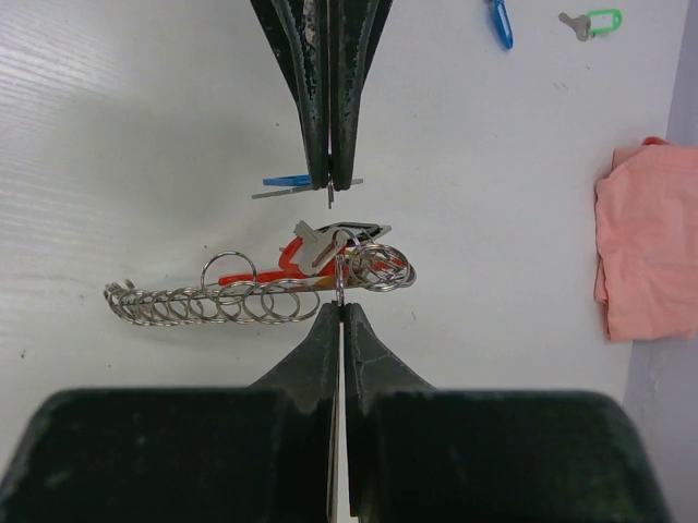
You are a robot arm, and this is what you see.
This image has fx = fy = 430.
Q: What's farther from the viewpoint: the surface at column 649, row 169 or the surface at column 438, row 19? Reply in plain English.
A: Comparing how far the surface at column 649, row 169 and the surface at column 438, row 19 are from the camera, the farther is the surface at column 649, row 169.
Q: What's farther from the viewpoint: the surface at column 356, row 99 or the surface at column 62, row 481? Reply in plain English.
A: Comparing how far the surface at column 356, row 99 and the surface at column 62, row 481 are from the camera, the farther is the surface at column 356, row 99.
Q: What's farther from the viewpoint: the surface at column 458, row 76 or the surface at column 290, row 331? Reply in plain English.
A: Comparing how far the surface at column 458, row 76 and the surface at column 290, row 331 are from the camera, the farther is the surface at column 458, row 76.
